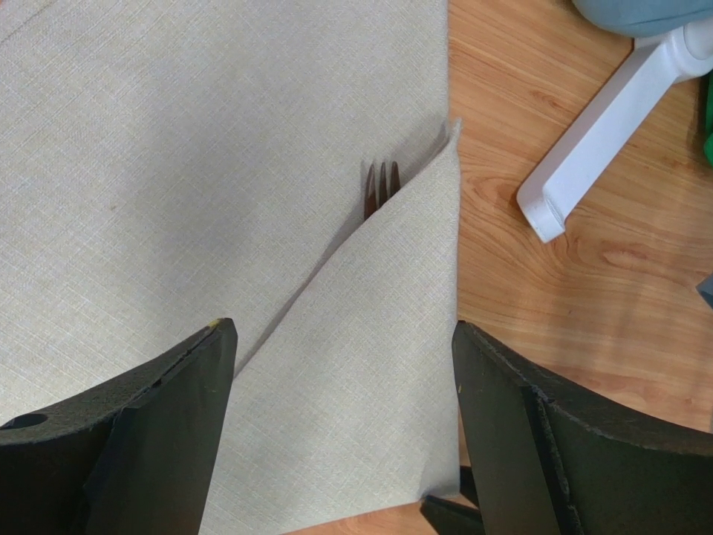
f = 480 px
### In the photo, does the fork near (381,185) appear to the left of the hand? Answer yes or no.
no

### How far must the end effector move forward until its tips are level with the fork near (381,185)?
13.0 centimetres

